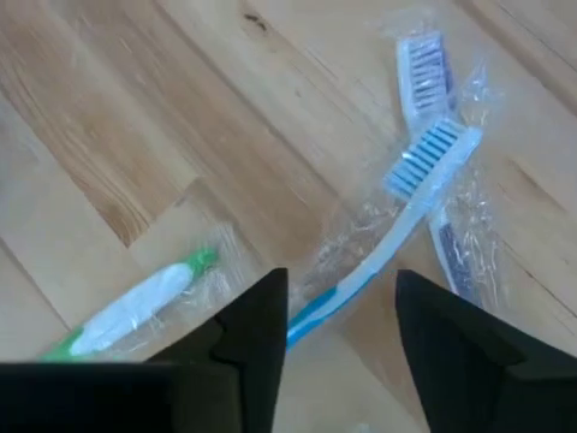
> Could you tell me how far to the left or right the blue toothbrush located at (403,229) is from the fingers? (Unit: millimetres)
Right by 24 millimetres
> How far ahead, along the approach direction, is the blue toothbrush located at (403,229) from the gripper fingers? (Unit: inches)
1.3 inches
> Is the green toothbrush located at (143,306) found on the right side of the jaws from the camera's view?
No
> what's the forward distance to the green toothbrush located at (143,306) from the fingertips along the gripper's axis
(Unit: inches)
1.5 inches
